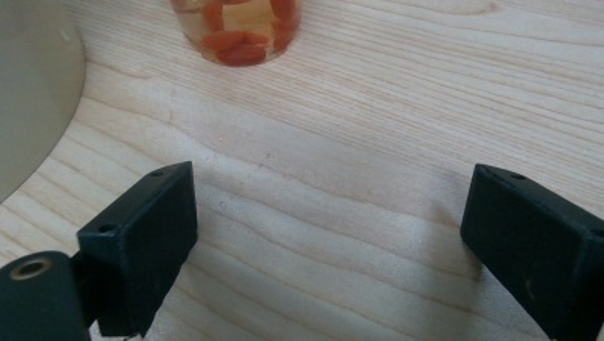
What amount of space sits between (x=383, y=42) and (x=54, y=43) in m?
0.122

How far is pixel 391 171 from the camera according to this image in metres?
0.113

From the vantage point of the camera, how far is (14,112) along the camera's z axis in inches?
3.80

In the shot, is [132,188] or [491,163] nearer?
[132,188]

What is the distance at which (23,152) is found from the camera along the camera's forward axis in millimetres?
105

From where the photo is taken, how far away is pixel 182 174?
3.22 inches

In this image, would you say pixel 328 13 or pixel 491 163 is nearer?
pixel 491 163

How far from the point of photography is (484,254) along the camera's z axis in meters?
0.084

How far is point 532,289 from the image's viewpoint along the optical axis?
0.228ft

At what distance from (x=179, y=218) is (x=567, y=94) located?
145 millimetres

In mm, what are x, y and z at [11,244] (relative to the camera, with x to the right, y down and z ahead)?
(-89, 23, 100)

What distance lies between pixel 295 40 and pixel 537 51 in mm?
100

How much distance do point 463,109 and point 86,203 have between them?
0.135 m

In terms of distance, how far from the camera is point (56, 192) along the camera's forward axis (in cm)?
10.8

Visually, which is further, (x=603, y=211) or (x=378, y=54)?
(x=378, y=54)

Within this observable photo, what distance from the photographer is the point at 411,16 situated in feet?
0.482

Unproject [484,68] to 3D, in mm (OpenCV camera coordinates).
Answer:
(73, -41, 134)

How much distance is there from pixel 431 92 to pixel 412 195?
44 mm

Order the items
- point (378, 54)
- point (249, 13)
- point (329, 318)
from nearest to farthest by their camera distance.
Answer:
point (329, 318)
point (249, 13)
point (378, 54)

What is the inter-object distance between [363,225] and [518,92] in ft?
0.270

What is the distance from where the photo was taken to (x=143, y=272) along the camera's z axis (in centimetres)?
6.5

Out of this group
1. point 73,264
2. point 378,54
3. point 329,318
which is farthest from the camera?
point 378,54

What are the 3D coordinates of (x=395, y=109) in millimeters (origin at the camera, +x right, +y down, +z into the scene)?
(35, -23, 124)
